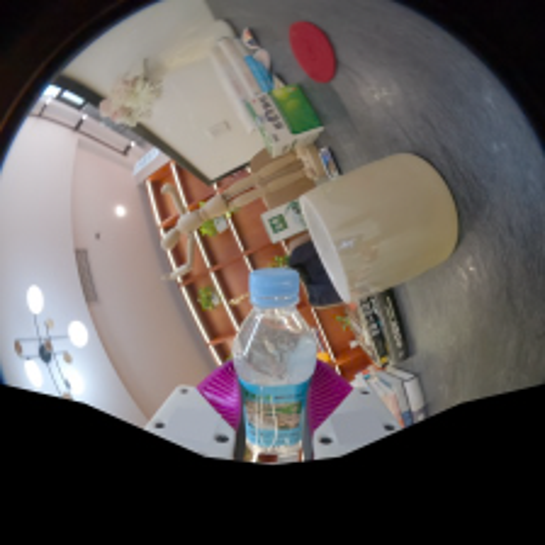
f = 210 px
What's nearer the camera in this picture, pixel column 354, row 183 or pixel column 125, row 142?
Answer:
Pixel column 354, row 183
What distance separates pixel column 135, row 373 from the cream-coloured cup @ column 390, row 220? (Unit: m) No need to be exact.
Answer:
1.97 m
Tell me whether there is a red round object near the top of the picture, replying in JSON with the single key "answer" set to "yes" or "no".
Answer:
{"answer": "yes"}
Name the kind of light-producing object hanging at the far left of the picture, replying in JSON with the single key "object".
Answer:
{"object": "chandelier"}
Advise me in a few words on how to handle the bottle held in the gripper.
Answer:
Grip gently and avoid crushing it.
Is the separation between pixel column 373, row 302 and the camera under 0.14 m? Yes or no?
Answer:
No
